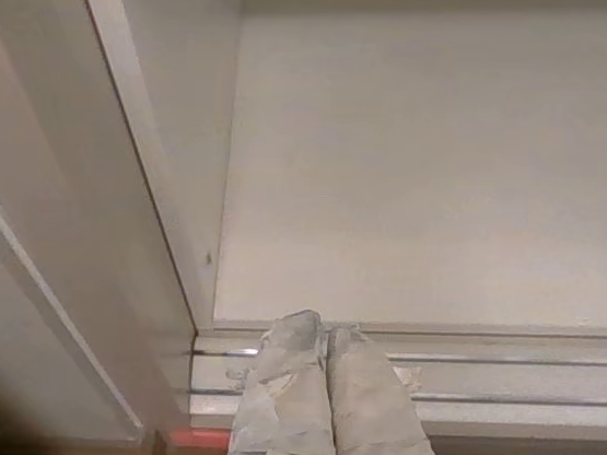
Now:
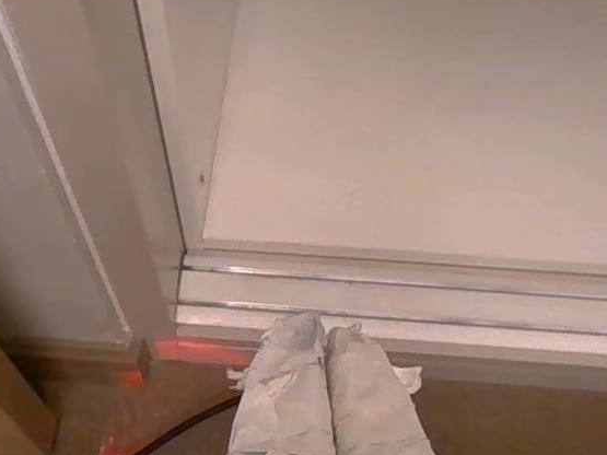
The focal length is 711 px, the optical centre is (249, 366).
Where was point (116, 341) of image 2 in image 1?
[128, 438]
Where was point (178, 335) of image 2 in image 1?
[193, 426]
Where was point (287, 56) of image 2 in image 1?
[293, 113]
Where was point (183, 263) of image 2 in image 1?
[194, 347]
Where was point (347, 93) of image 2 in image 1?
[359, 150]
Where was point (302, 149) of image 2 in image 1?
[314, 215]
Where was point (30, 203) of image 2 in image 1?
[25, 331]
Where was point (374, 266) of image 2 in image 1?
[397, 340]
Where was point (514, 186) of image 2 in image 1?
[542, 244]
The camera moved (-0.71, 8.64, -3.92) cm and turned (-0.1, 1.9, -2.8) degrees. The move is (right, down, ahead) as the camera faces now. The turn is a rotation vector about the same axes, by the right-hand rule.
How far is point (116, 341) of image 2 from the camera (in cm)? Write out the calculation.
Same point in image 1: (128, 438)
Lens distortion: small
With the camera's turn undone = (128, 438) rotated by (0.1, -1.9, 2.8) degrees = (100, 431)
Parallax in y = 431 - 341 = 90 px
Pixels from centre = 431 - 366 = 65 px
Depth = (focal length * move down - pixels from centre * move ahead) / parallax = (711 * 8.64 - 65 * (-3.92)) / 90 = (6143.04 - (-254.8)) / 90 = 6397.84 / 90 = 71.1 cm
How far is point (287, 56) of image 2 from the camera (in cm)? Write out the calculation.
Same point in image 1: (293, 113)
Lens distortion: small
With the camera's turn undone = (293, 113) rotated by (0.1, -1.9, 2.8) degrees = (282, 114)
Parallax in y = 114 - 56 = 58 px
Pixels from centre = 114 - 366 = -252 px
Depth = (focal length * move down - pixels from centre * move ahead) / parallax = (711 * 8.64 - (-252) * (-3.92)) / 58 = (6143.04 - 987.84) / 58 = 5155.2 / 58 = 88.9 cm
